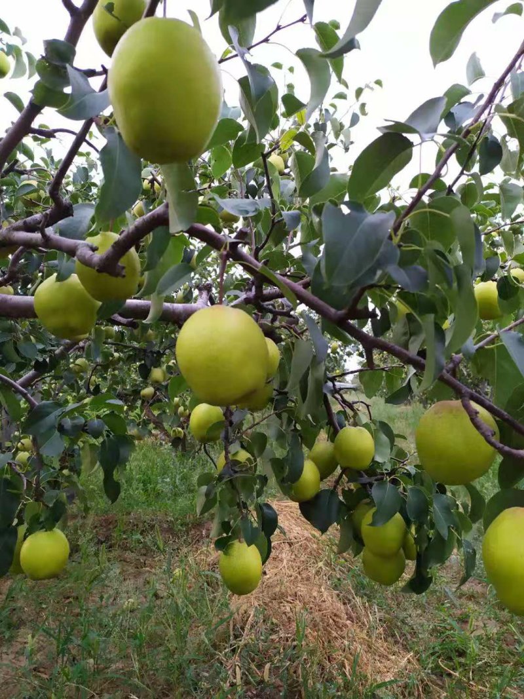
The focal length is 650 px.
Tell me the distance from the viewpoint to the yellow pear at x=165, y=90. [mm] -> roughly 437 mm
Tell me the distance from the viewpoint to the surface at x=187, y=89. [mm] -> roughly 443 mm
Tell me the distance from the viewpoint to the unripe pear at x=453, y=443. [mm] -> roughly 583 mm
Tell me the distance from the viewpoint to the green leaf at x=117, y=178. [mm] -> roughly 515 mm
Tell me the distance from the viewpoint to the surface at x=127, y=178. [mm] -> roughly 518 mm
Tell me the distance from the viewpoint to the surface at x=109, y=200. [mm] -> roughly 513 mm
